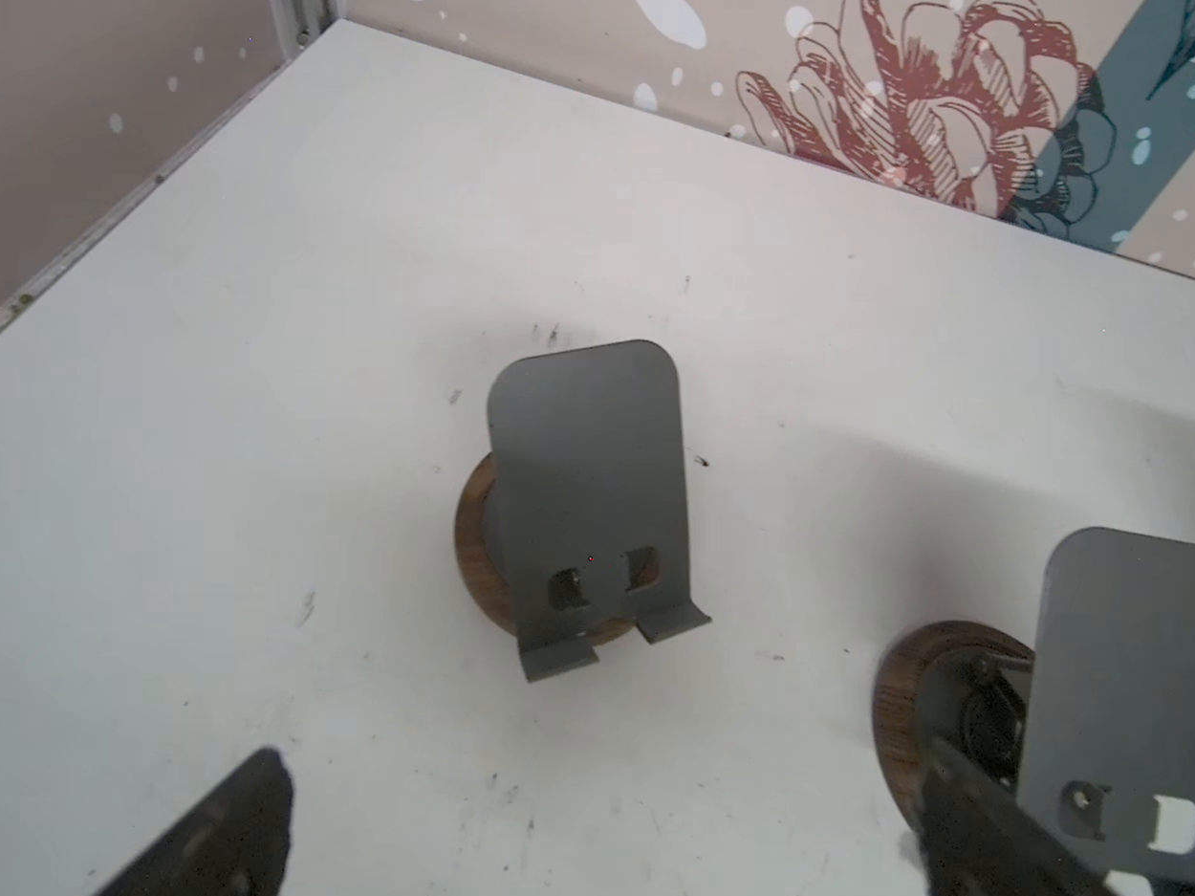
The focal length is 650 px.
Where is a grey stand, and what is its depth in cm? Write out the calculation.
Location: (585, 502)
Edge pixels: (567, 351), (602, 622)
Span in the image = sqrt((602 - 567)^2 + (622 - 351)^2) = 273 px
True span: about 9.3 cm
Distance from the camera = focal length * true span / span in the image = 650 * 9.3 / 273 = 22.1 cm
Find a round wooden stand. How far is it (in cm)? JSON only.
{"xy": [483, 578], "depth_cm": 25.9}
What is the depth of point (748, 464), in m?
0.31
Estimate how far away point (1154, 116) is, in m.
0.42
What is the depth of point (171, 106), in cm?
42.8
